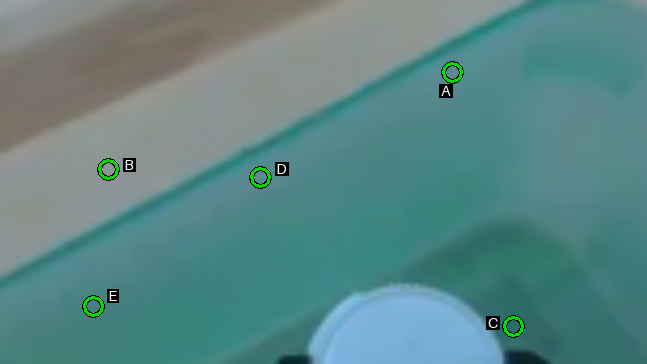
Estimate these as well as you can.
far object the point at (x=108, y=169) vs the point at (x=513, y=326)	point at (x=108, y=169)
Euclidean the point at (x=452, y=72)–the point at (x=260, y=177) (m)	0.059
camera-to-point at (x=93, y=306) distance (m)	0.193
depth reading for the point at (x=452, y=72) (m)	0.216
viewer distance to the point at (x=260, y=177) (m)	0.206
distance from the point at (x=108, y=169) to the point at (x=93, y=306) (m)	0.038
